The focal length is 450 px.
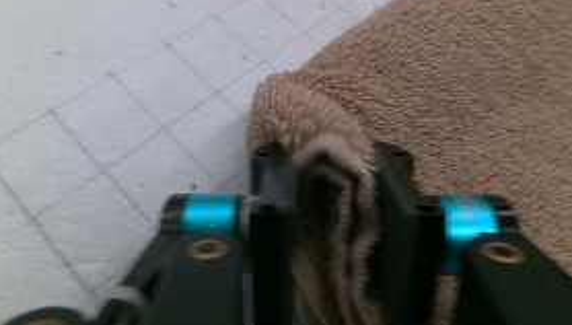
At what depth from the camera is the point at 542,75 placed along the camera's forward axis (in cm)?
13.6

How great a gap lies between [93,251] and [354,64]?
8.1 cm

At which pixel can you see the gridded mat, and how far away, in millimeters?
(54, 66), 127 millimeters

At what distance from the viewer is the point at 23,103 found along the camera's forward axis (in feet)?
0.40

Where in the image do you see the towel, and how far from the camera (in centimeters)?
[507, 118], 12.5 centimeters

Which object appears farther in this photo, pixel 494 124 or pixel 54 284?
pixel 494 124

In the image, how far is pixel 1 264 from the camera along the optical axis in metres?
0.10

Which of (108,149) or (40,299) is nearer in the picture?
(40,299)

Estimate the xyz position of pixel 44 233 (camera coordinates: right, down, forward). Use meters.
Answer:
(-0.057, 0.017, 0.105)

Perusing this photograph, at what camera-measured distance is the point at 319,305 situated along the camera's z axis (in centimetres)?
8.7

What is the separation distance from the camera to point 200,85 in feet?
0.44

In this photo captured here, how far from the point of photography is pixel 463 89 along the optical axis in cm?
12.4

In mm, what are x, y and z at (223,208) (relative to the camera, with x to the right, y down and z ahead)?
(-11, 8, 81)

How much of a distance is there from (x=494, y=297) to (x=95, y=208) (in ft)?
0.30

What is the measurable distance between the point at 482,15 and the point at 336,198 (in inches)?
3.37

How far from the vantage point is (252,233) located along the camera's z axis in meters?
0.07

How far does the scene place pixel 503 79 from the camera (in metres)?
0.13

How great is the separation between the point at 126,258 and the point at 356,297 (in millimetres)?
55
